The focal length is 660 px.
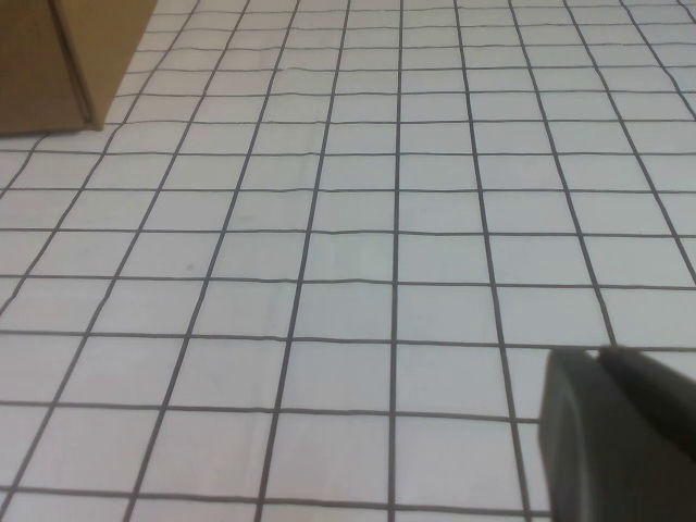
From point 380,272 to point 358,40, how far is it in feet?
0.94

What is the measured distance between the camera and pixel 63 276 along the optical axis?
13.56 inches

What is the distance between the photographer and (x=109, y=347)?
0.31m

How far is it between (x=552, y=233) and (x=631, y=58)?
0.23m

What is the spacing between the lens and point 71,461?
0.26 metres

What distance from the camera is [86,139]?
17.59 inches

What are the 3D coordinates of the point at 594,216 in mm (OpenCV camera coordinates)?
(138, -28, 357)

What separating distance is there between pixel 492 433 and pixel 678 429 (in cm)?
17.8

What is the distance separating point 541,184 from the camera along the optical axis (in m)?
0.38

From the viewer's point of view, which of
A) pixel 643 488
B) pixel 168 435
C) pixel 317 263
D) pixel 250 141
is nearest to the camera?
pixel 643 488

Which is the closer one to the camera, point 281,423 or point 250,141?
point 281,423

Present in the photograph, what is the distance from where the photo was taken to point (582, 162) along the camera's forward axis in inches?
15.59

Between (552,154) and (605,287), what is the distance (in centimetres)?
11.7

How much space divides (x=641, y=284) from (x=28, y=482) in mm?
281

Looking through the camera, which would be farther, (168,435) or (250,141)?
(250,141)

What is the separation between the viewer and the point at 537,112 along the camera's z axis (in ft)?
1.45

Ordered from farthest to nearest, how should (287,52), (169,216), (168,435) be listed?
(287,52) > (169,216) > (168,435)

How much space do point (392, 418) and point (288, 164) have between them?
199 mm

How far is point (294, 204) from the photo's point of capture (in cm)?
38.0

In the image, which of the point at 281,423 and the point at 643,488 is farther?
the point at 281,423

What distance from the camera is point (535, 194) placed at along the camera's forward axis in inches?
14.76

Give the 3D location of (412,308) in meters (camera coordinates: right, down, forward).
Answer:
(0.035, 0.019, 0.313)

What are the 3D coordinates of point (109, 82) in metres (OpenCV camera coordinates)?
(-0.166, -0.135, 0.478)
